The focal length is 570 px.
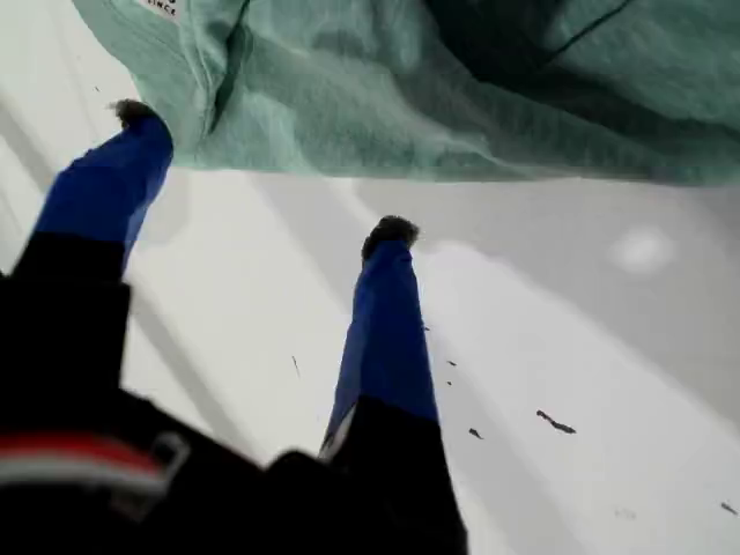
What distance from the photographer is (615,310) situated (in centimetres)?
15.2

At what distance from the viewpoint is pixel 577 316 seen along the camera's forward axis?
0.16 metres

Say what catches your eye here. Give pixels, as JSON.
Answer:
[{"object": "tshirt", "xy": [463, 93]}]

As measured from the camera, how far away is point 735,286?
0.13 metres

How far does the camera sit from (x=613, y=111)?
4.99 inches

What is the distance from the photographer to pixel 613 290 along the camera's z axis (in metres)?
0.15

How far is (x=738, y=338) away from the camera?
13.6 centimetres

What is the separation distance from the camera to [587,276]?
5.96 inches
